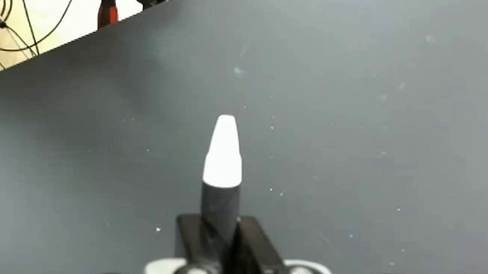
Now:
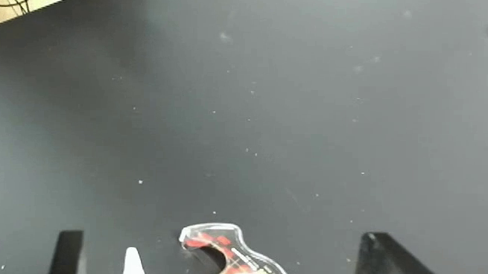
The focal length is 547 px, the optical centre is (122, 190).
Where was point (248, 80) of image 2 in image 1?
[267, 114]
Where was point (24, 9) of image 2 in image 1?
[34, 52]
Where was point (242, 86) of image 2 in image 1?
[261, 122]
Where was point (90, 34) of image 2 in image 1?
[99, 75]
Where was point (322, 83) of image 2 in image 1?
[345, 115]
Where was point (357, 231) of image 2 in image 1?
[398, 273]
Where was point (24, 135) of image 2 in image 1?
[32, 184]
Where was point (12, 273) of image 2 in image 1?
out of view
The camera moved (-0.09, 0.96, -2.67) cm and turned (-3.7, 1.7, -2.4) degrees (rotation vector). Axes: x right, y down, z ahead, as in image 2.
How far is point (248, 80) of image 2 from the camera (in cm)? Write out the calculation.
In image 1: (267, 114)
Lens distortion: small
Corrected for the turn = (267, 114) rotated by (3.7, -1.7, 2.4) degrees = (255, 84)
Shift in x = 255 − 248 = 7 px, too small to triangulate
Depth by eye ≈ 49.2 cm
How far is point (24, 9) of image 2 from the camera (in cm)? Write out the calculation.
In image 1: (34, 52)
Lens distortion: small
Corrected for the turn = (34, 52) rotated by (3.7, -1.7, 2.4) degrees = (22, 9)
Shift in x = 22 − 24 = -2 px, too small to triangulate
Depth by eye ≈ 152.6 cm
